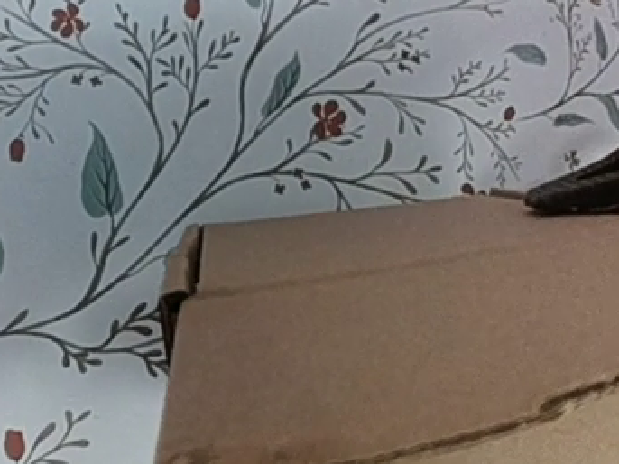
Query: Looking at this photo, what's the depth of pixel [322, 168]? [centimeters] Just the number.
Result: 23.1
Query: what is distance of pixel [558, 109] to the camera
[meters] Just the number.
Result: 0.283
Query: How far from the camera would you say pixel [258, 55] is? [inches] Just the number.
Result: 8.8
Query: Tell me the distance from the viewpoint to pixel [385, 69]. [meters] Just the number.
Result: 0.244
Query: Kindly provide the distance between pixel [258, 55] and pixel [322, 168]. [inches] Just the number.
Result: 1.9
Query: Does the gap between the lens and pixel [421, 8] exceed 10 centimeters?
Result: Yes.
